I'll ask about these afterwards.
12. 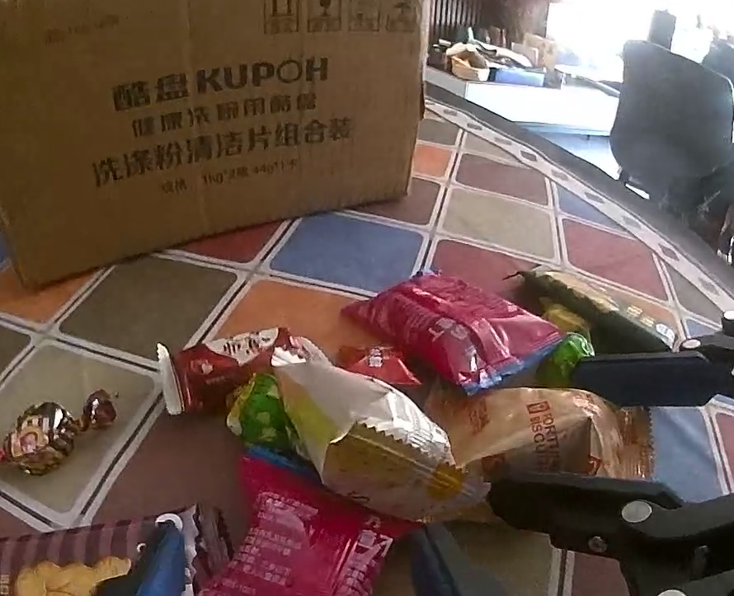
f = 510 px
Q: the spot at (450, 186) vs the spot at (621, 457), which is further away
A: The spot at (450, 186)
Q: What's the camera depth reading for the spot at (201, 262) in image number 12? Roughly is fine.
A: 25 centimetres
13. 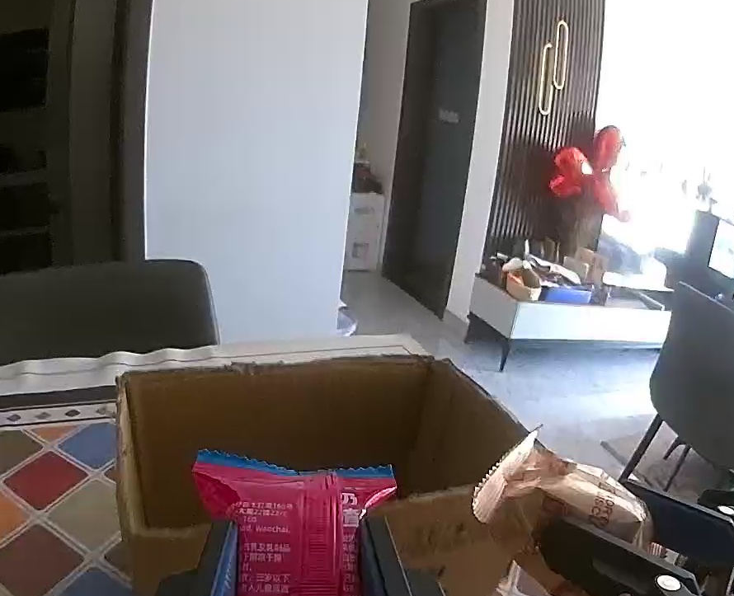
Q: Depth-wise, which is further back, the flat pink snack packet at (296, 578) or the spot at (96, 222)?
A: The spot at (96, 222)
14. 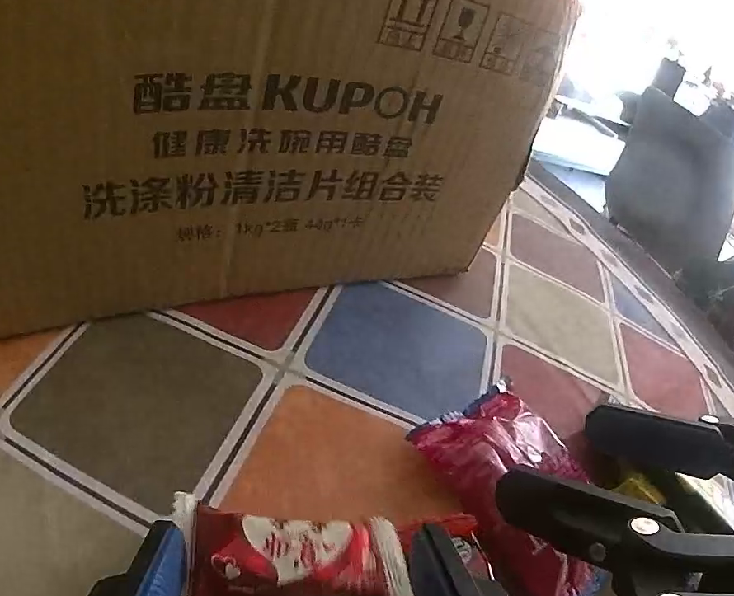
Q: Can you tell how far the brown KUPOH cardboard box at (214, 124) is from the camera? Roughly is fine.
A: 14 centimetres
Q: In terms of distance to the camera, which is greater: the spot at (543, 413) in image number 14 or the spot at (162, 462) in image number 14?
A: The spot at (543, 413) in image number 14
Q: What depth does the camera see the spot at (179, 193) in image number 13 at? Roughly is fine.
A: 131 centimetres
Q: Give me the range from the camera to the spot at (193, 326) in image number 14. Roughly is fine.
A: 18 centimetres
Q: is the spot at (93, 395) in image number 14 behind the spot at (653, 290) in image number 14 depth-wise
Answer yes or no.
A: No
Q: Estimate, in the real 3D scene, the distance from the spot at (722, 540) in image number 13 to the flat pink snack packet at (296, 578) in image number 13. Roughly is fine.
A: 14 centimetres
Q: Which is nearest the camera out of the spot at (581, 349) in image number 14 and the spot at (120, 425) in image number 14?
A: The spot at (120, 425) in image number 14
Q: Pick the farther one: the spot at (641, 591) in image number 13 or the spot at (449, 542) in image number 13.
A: The spot at (449, 542) in image number 13
